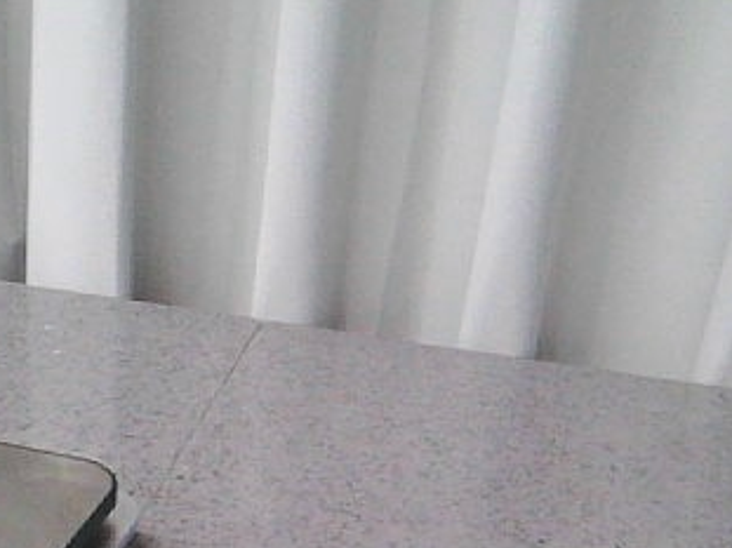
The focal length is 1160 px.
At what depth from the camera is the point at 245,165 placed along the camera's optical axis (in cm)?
72.4

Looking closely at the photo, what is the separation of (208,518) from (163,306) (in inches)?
10.15

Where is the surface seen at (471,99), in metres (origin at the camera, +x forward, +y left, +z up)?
(0.698, -0.062, 0.102)

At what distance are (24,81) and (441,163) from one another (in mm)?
268

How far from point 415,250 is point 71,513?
1.214 feet

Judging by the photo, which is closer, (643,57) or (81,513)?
(81,513)

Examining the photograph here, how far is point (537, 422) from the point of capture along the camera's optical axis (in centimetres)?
62.4

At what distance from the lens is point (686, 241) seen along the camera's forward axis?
2.323 ft

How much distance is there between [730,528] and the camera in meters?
0.537

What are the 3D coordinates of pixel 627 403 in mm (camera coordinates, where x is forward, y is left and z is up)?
(663, -147, -74)

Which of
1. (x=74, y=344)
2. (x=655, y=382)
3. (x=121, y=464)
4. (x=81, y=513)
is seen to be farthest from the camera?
(x=655, y=382)

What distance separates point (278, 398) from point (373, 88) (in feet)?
0.679

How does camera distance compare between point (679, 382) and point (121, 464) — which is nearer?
point (121, 464)

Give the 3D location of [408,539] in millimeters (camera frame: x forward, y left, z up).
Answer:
(491, -18, -114)

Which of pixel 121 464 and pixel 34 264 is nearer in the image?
pixel 121 464

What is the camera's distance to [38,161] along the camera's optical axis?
2.372ft

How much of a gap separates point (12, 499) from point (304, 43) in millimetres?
350

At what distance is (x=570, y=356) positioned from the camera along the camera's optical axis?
73.6 centimetres

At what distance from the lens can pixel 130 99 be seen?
690mm

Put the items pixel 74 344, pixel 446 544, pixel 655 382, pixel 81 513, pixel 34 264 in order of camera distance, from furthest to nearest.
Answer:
pixel 34 264, pixel 655 382, pixel 74 344, pixel 446 544, pixel 81 513

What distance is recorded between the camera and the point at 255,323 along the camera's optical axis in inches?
28.04

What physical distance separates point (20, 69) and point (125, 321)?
0.180 meters

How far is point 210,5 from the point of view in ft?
2.275
